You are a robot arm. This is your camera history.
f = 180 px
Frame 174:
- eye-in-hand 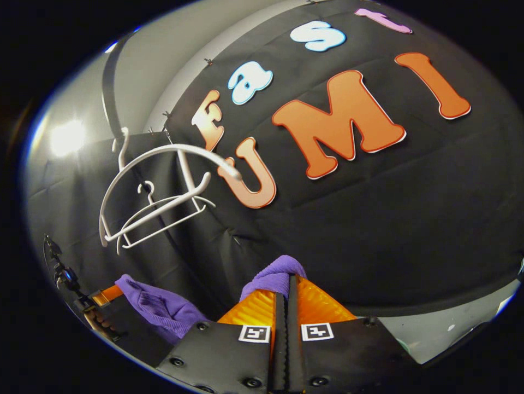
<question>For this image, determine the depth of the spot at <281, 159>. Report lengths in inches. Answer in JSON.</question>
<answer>{"result_in": 26.5}</answer>
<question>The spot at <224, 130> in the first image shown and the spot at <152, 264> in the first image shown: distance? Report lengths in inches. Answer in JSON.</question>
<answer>{"result_in": 37.2}</answer>
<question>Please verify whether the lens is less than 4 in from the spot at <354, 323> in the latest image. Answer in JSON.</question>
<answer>{"result": true}</answer>
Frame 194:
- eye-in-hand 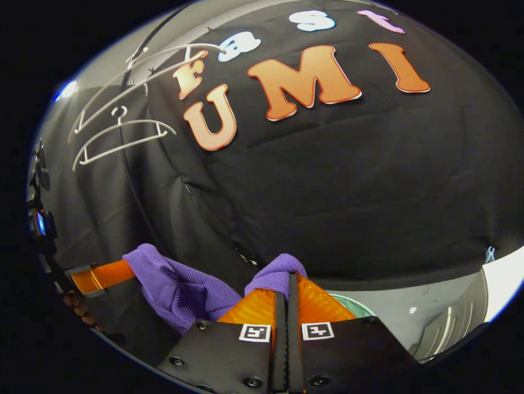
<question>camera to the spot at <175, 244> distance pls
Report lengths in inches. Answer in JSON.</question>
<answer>{"result_in": 35.4}</answer>
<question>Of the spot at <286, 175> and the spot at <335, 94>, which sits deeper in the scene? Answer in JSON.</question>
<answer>{"result": "spot at <286, 175>"}</answer>
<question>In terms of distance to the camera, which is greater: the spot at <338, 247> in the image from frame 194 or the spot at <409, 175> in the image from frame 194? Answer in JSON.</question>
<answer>{"result": "spot at <338, 247> in the image from frame 194"}</answer>
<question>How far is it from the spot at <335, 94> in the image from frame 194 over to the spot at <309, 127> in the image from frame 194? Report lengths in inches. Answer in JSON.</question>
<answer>{"result_in": 7.3}</answer>
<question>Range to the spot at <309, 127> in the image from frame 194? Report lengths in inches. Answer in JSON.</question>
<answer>{"result_in": 23.4}</answer>
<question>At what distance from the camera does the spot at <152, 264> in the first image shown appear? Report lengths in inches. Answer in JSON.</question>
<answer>{"result_in": 32.4}</answer>
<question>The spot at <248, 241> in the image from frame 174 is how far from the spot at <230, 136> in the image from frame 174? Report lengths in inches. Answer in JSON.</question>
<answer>{"result_in": 26.1}</answer>
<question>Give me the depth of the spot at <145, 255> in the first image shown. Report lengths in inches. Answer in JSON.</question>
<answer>{"result_in": 32.4}</answer>
